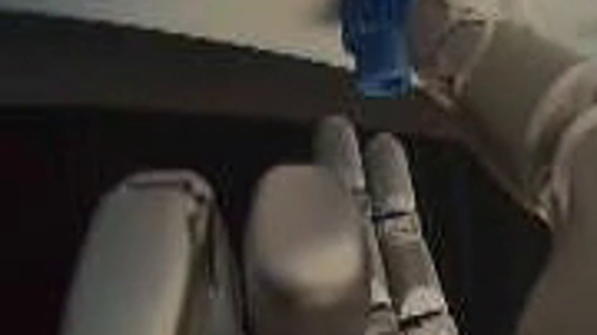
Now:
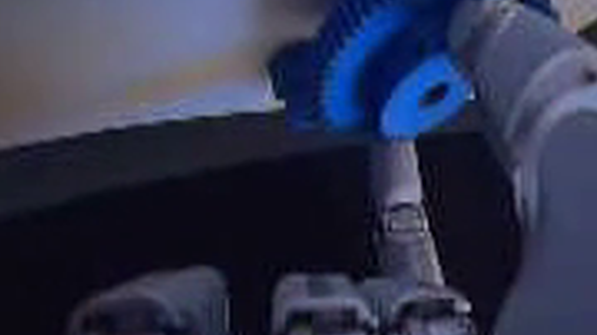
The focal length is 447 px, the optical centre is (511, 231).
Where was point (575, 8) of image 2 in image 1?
out of view
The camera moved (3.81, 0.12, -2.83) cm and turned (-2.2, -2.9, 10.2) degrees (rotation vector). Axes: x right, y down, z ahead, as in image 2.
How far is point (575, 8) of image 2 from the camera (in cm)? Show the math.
Match in image 1: out of view, so can't triangulate
Estimated depth ≈ 21.9 cm
